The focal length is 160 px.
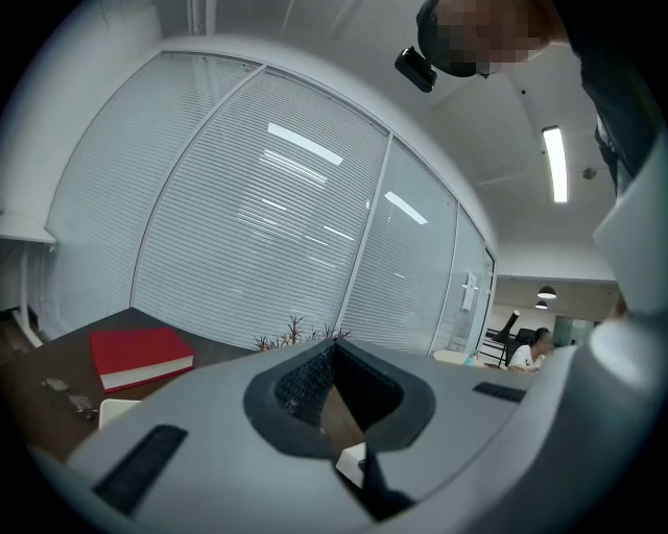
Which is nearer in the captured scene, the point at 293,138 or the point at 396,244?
the point at 293,138

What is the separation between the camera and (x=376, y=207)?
898 mm

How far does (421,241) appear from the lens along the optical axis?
107.8 centimetres

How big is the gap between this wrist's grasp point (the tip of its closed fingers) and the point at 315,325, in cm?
73.2

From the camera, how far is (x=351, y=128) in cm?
82.8

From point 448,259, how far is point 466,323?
40.26 inches

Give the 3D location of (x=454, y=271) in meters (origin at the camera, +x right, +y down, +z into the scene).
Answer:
(1.160, 0.059, 1.316)

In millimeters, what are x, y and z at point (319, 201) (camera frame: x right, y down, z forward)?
(-77, -326, 768)

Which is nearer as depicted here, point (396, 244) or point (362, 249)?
point (362, 249)

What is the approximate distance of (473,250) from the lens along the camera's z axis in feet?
5.027

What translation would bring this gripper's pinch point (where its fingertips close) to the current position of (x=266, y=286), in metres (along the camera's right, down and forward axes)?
(-0.318, 0.041, 0.571)

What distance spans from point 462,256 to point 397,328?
3.713 feet

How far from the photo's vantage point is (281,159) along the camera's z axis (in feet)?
2.221

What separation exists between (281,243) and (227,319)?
430 millimetres

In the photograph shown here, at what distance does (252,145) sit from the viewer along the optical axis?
24.12 inches

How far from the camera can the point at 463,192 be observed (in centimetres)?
143.7

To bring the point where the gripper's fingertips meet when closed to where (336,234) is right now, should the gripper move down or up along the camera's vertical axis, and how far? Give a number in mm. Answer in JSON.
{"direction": "up", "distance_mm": 218}

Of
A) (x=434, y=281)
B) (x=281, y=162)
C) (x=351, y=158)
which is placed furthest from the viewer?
(x=434, y=281)

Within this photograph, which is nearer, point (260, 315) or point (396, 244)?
point (260, 315)

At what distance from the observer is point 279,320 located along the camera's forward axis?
70.6 centimetres

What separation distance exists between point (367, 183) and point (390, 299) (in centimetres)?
74.7

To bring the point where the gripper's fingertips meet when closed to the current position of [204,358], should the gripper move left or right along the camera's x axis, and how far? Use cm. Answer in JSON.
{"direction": "left", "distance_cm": 43.7}

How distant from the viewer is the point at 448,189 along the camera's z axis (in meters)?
1.245

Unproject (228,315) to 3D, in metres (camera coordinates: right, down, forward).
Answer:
(-0.479, 0.224, 0.610)

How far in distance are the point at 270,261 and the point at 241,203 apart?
29.5cm

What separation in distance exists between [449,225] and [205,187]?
179.6 cm

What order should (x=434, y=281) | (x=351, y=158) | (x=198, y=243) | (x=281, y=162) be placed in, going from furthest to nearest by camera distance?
(x=434, y=281) > (x=351, y=158) > (x=281, y=162) > (x=198, y=243)
